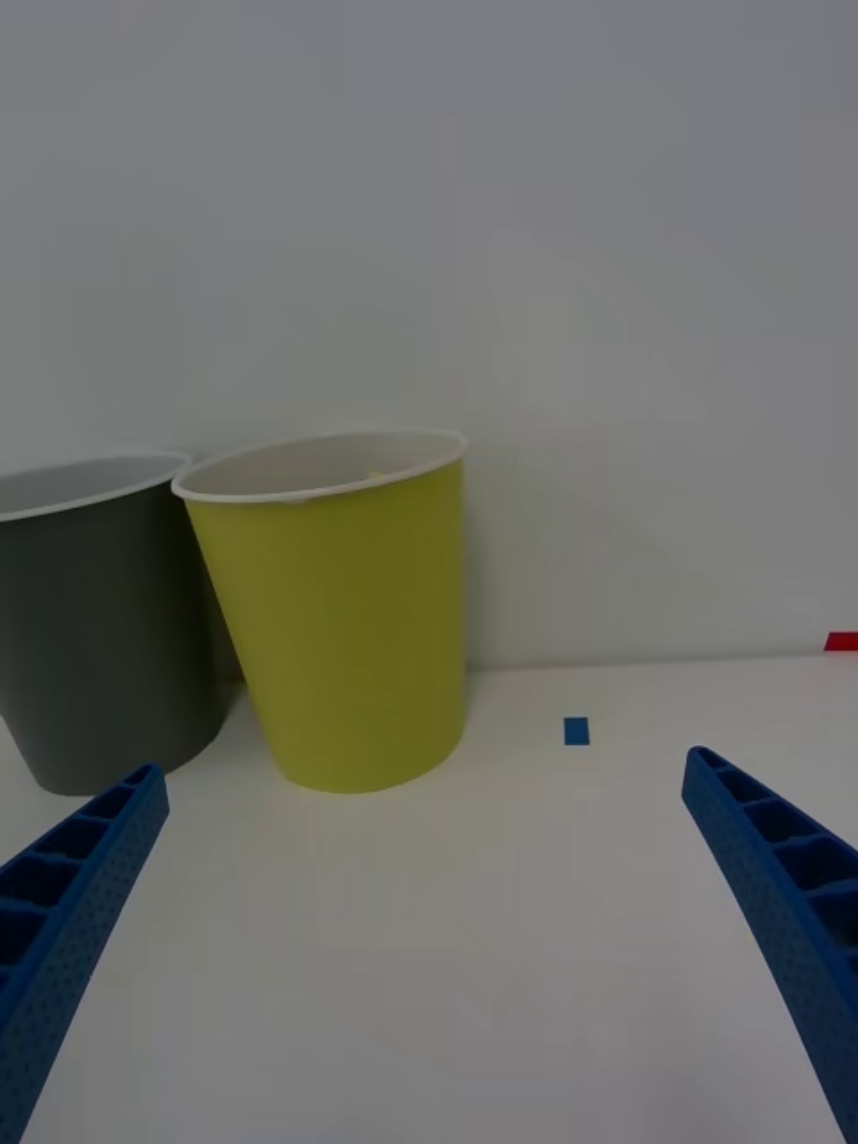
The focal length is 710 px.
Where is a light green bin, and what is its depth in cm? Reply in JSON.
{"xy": [351, 608], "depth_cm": 43.8}
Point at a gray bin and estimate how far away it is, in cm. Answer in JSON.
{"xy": [99, 619], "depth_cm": 47.4}
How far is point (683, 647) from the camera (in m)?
0.622
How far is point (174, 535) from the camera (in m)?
0.507
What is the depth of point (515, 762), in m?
0.520
